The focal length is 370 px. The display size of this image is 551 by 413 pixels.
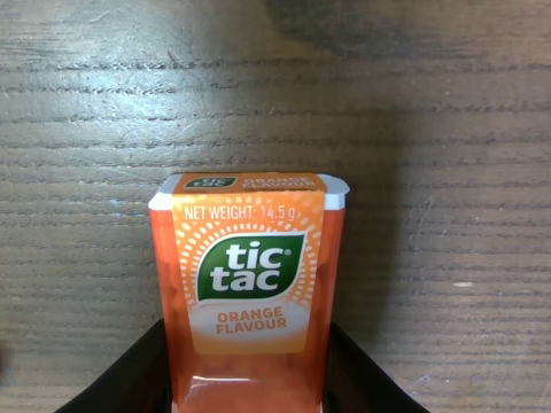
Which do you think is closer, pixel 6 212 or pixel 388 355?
pixel 6 212

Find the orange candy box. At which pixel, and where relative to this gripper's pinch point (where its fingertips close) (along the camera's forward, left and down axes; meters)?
(250, 264), offset (-0.020, -0.004, -0.024)

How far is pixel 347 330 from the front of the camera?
99mm

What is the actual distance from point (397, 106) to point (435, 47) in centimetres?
1.3

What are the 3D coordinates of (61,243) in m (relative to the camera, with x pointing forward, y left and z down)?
(0.084, 0.051, 0.009)

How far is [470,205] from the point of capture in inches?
3.54

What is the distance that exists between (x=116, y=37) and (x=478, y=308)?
10.6cm

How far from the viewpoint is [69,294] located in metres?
0.089

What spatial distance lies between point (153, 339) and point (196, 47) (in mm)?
64

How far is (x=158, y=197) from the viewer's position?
0.072 meters

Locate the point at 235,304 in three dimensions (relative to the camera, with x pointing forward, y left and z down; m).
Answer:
(0.079, 0.009, 0.021)

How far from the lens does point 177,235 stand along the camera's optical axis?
0.074 meters

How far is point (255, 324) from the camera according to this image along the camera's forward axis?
80 mm

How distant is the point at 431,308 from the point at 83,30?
4.03 inches

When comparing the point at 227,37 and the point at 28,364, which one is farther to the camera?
the point at 28,364

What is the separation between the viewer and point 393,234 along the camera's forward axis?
0.297 feet

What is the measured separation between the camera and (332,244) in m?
0.077
